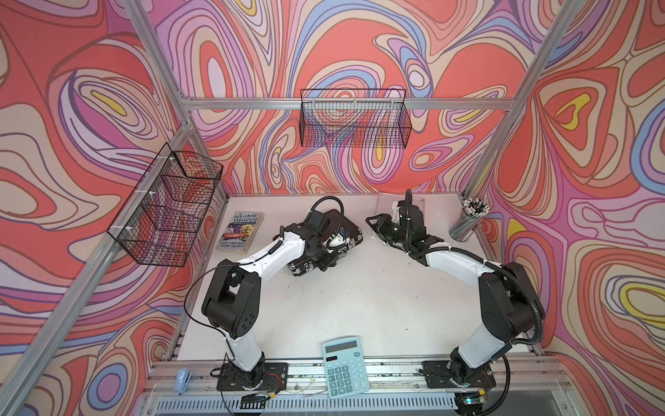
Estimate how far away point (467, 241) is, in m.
1.052
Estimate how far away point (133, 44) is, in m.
0.712
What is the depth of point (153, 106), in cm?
78.7
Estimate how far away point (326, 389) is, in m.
0.720
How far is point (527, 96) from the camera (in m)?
0.877
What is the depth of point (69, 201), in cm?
53.5
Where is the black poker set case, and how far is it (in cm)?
(343, 233), 80.8 cm
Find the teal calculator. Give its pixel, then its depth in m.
(344, 368), 0.742 m
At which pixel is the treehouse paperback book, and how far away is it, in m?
(241, 230), 1.054 m
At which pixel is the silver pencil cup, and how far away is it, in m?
(473, 210), 0.929 m
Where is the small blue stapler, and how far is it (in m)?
(183, 375), 0.719 m
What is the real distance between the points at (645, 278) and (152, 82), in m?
1.367
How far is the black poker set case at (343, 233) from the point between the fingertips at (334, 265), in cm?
14.4
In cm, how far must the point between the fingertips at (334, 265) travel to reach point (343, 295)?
11.9
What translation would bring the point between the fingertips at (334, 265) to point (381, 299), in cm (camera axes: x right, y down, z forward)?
16.8, 12.3, 1.6
